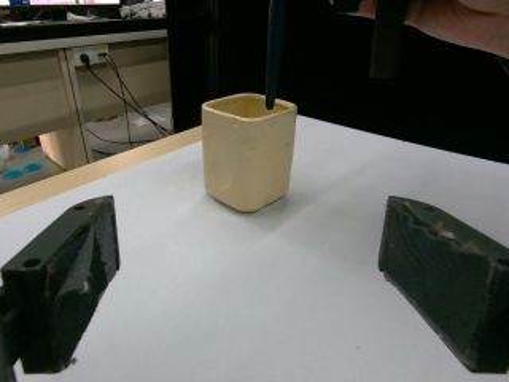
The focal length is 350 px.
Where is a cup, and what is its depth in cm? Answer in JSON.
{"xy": [247, 131], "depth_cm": 33.3}
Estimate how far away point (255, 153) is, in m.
0.345
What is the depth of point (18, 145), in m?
2.224
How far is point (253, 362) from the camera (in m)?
0.230
